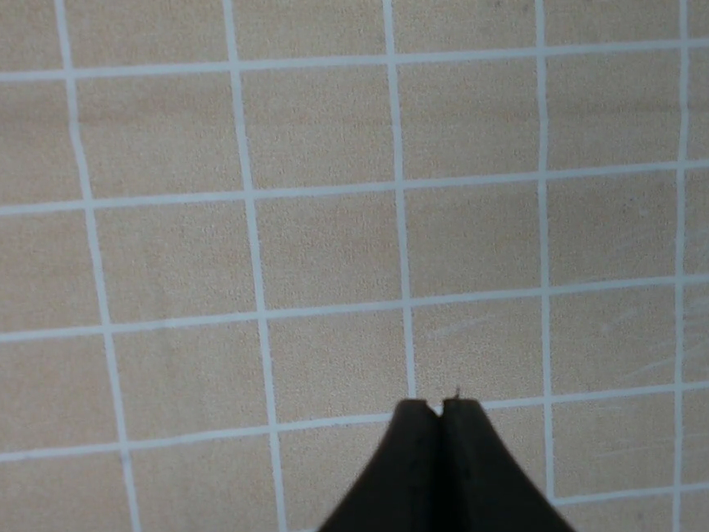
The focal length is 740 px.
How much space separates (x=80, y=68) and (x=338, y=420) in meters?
0.133

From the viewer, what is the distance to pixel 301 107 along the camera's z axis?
22.8cm

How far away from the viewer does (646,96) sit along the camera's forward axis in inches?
9.16

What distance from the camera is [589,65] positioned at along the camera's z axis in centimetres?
23.0

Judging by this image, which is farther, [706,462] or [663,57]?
[706,462]

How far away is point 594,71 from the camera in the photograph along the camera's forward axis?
0.230 metres

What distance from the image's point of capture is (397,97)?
9.01 inches

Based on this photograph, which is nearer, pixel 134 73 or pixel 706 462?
pixel 134 73

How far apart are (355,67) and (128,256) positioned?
0.295 feet

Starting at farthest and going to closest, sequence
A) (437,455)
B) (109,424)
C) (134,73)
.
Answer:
(109,424) → (134,73) → (437,455)

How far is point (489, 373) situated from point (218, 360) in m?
0.089

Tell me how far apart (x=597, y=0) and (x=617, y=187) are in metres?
0.059

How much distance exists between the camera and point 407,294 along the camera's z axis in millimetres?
241

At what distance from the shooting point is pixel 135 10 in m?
0.221

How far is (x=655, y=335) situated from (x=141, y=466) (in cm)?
17.7

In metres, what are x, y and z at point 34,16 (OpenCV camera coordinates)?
(-0.090, -0.070, 0.220)

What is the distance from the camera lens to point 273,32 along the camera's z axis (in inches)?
8.80

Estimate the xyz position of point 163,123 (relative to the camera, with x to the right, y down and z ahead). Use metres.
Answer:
(-0.056, -0.042, 0.227)

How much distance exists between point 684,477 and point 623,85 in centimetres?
14.1

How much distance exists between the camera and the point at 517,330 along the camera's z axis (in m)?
0.245

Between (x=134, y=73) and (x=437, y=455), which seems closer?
(x=437, y=455)

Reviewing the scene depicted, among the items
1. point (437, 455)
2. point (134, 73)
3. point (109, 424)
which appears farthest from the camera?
point (109, 424)

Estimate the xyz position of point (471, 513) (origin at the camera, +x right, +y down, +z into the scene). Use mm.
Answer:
(13, 27, 79)
